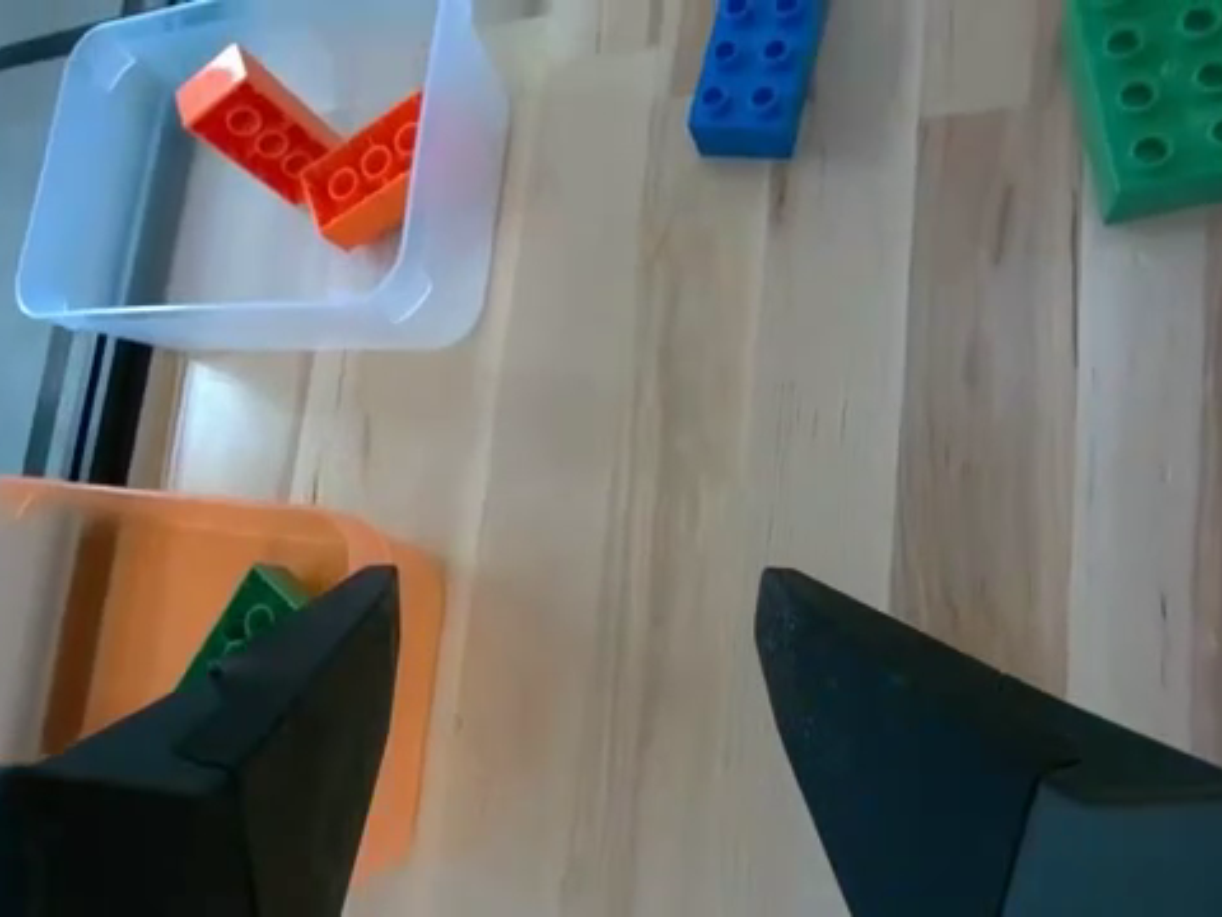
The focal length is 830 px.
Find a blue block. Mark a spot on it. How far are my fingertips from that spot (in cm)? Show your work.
Where the fingertips would meet: pixel (594, 610), depth ≈ 11.0 cm
Blue block: pixel (747, 110), depth ≈ 25.7 cm
Forward = object depth - fingertip depth = 25.7 - 11.0 = 14.7 cm
Right of the fingertips ≈ 6.2 cm
Down from the fingertips ≈ -13.0 cm
Straight-line distance = √(forward² + right² + down²) = √(14.7² + 6.2² + (-13.0)²) = 20.6 cm
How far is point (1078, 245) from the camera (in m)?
0.227
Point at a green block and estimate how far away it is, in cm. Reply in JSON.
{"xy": [1177, 138], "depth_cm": 20.6}
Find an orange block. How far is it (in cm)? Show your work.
Pixel: (243, 113)
Opposite edges: (230, 160), (283, 85)
Size in the image = √((283 - 230)² + (160 - 85)²) = 92 px
Real size ≈ 3.7 cm
Depth = focal length × real size / size in the image = 830 × 3.7 / 92 = 33.4 cm
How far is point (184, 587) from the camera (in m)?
0.339
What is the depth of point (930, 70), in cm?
25.3
